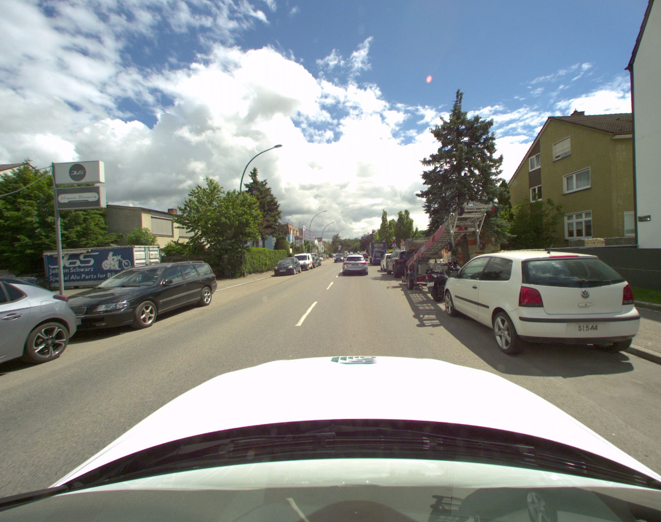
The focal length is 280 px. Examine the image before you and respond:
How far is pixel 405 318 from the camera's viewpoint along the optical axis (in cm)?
617

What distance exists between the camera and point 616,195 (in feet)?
49.6

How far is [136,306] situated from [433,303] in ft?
24.2

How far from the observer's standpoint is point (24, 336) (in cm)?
447

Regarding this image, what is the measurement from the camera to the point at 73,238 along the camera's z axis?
2096 centimetres

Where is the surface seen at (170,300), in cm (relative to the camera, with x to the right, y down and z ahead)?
(-414, 100, 755)

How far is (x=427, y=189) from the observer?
18.8 meters

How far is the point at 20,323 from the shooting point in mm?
4421

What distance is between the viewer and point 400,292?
10.4 meters

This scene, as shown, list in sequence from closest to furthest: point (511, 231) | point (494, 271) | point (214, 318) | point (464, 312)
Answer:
1. point (494, 271)
2. point (464, 312)
3. point (214, 318)
4. point (511, 231)

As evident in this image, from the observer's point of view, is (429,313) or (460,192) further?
(460,192)

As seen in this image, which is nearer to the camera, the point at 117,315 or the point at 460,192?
the point at 117,315

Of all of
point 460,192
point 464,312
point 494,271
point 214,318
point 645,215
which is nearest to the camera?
point 494,271

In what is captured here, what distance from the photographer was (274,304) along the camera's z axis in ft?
29.3

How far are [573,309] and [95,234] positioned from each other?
29685 mm

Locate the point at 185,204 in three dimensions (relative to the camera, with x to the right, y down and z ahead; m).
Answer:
(-9.64, -3.76, 19.18)

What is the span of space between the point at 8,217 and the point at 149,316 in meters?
22.3

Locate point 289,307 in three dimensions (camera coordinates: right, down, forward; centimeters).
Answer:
(-117, 134, 827)

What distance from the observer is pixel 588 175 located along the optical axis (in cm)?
1721

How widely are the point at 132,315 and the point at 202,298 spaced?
2.90 meters

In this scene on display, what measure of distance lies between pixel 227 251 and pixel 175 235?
1189cm

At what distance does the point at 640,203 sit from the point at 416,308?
34.5 ft

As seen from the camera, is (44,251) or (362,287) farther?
(44,251)
